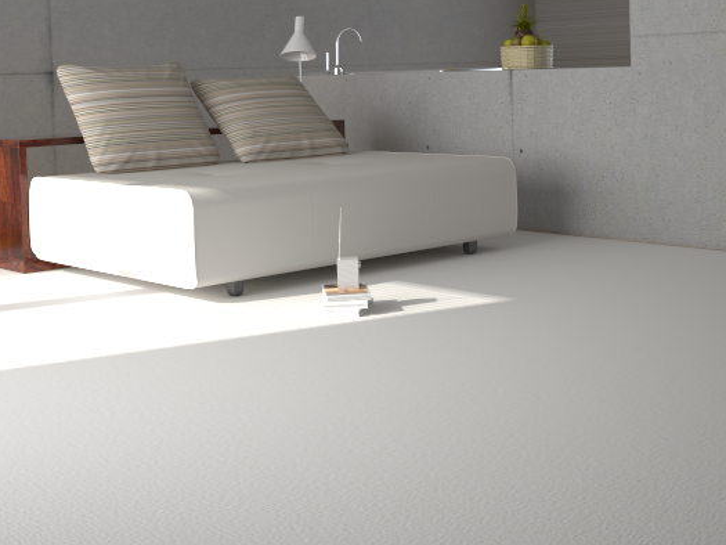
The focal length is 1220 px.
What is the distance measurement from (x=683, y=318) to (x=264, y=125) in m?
3.15

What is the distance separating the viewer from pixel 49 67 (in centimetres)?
923

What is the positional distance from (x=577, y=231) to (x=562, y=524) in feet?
15.4

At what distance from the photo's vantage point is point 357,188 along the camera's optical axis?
609 centimetres

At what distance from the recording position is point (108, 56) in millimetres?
9526

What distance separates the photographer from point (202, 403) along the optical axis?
3.97 meters

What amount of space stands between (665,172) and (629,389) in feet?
10.4

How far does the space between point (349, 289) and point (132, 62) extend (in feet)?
16.5

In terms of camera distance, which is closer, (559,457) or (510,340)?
(559,457)

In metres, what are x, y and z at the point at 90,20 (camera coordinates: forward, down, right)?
(9.39, -1.94, -2.10)

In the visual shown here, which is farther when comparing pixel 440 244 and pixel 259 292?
pixel 440 244

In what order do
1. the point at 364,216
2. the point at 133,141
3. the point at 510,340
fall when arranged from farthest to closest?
the point at 133,141, the point at 364,216, the point at 510,340

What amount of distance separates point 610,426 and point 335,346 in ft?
4.67

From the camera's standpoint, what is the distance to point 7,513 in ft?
10.1

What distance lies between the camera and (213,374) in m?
4.34

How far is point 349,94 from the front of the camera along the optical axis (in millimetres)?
8820

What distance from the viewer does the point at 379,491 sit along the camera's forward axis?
3085 millimetres

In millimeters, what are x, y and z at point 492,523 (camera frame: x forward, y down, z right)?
(2840, 562, 296)

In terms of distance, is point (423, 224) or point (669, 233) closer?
point (423, 224)

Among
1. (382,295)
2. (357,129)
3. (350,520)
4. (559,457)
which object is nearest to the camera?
(350,520)

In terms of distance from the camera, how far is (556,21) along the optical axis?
12.5 m

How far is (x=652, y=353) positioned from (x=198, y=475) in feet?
5.95

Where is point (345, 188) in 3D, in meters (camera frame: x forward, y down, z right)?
(6.04, -0.41, -0.09)
